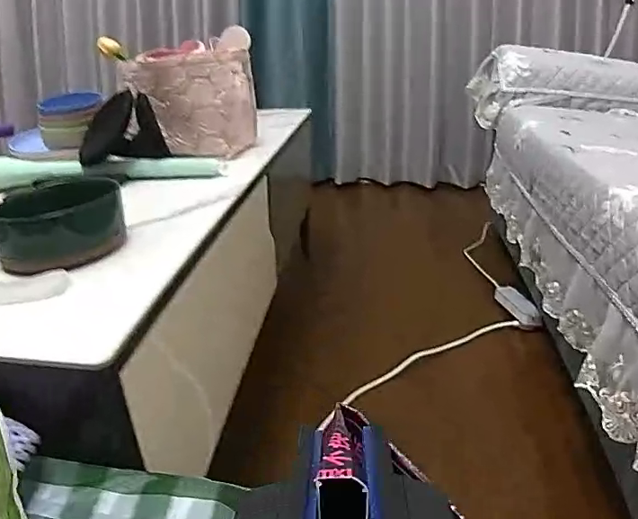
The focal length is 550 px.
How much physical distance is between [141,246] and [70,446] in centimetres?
22.3

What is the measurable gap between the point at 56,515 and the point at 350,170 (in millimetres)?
1988

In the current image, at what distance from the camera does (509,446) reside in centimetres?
82.2

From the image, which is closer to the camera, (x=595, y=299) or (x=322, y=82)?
(x=595, y=299)

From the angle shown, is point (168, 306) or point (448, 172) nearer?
point (168, 306)

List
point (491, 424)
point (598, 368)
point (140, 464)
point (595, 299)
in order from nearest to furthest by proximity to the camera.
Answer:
point (140, 464)
point (598, 368)
point (595, 299)
point (491, 424)

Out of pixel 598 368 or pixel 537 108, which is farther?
pixel 537 108

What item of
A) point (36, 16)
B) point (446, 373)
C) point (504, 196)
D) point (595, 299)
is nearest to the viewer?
point (595, 299)

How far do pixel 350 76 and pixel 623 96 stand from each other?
1026mm

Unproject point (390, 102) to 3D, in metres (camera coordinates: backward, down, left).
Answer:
(-2.093, -0.619, -0.274)

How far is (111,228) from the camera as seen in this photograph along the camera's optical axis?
1.700ft

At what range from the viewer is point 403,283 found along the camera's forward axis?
1.401 m

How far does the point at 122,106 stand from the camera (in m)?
0.755

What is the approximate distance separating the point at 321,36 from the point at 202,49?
129.6 centimetres

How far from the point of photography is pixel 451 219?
185.1 cm

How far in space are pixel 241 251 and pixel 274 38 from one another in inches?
57.79

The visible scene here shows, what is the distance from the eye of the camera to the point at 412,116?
2.101m

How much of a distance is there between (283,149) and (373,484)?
0.967m

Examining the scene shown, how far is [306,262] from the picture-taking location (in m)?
1.542

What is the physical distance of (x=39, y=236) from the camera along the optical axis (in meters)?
0.471

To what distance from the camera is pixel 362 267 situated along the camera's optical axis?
1504 mm

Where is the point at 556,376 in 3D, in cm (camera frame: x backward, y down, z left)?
(-99.1, 22.2, -46.5)

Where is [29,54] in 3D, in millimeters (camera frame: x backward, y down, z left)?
(-2073, -924, 1271)
